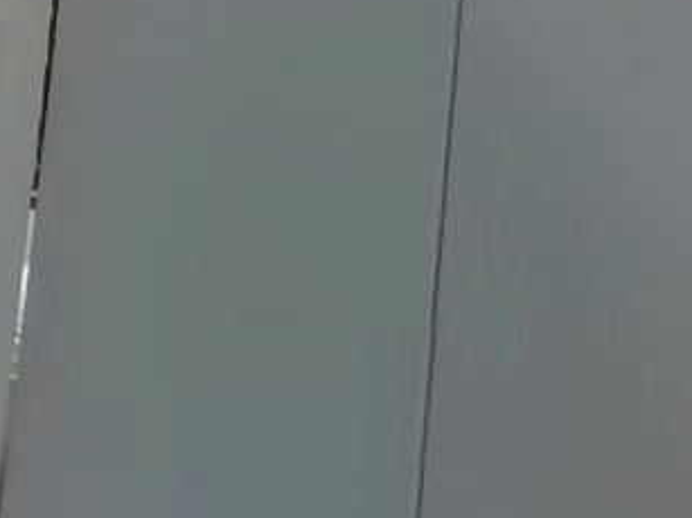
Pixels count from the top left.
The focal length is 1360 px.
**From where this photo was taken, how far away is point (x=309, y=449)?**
0.736 m

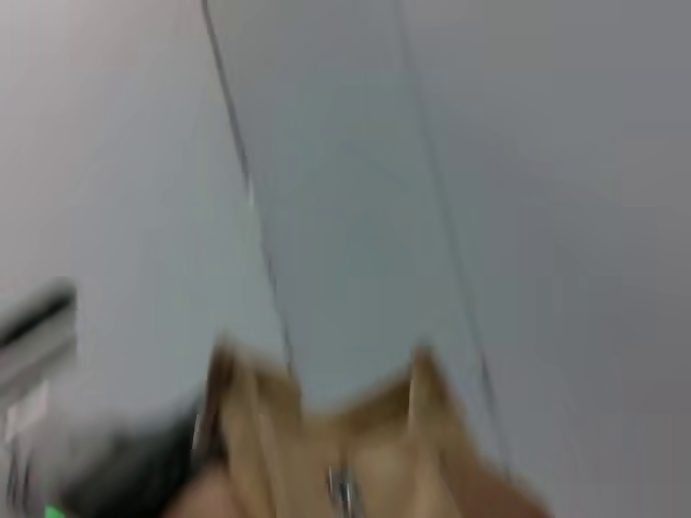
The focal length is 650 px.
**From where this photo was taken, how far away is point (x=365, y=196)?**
0.795 m

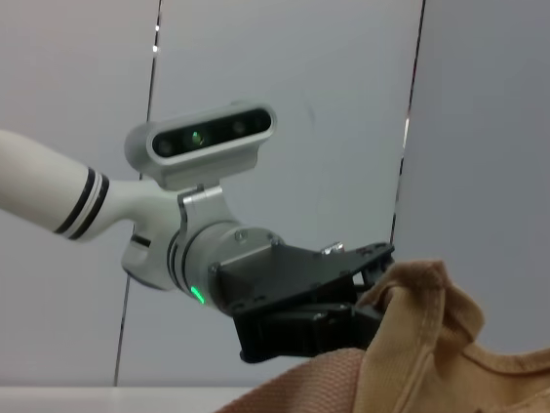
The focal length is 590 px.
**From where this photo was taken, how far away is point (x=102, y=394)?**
0.784 m

